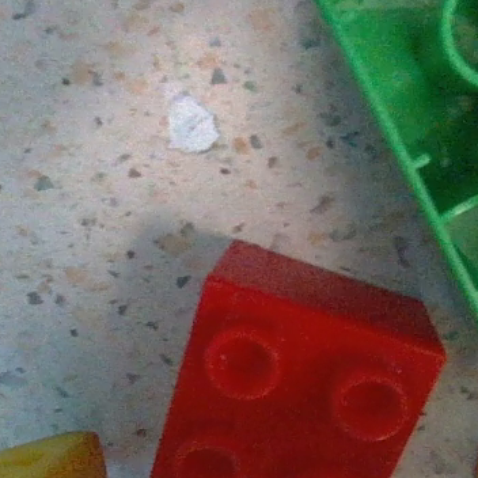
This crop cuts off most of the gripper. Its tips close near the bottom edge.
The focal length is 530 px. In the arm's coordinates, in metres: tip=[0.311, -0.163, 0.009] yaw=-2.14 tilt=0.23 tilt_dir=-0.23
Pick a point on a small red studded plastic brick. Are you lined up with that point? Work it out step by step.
Small red studded plastic brick: at (313, 364)
Going straight down, the gripper lands at: (290, 462)
Offset right in the picture: about 0.005 m
Offset up in the picture: about 0.028 m
Picture right, in the arm's axes = (cos(yaw), sin(yaw)) = (cos(-2.14), sin(-2.14)) = (-0.539, -0.842)
Picture up, in the arm's axes = (-sin(yaw), cos(yaw)) = (0.842, -0.539)
Move = offset right * picture right + offset up * picture up = 0.005 * (-0.539, -0.842) + 0.028 * (0.842, -0.539) = (0.021, -0.019) m
Target = tip + move = (0.311, -0.163) + (0.021, -0.019) = (0.332, -0.182) m
Distance to move = sqrt(0.021^2 + (-0.019)^2) = 0.028 m
Lined up (within 0.02 m)? 0.028 >= 0.02, so no
